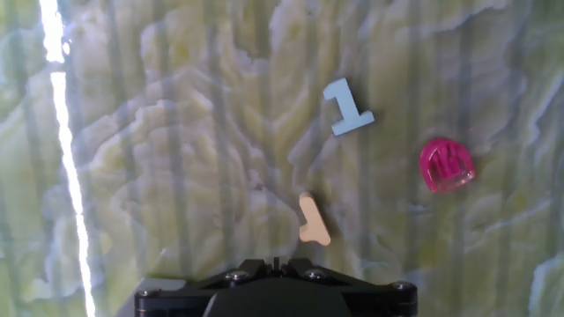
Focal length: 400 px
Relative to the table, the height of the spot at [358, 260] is 0 mm.
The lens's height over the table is 312 mm.
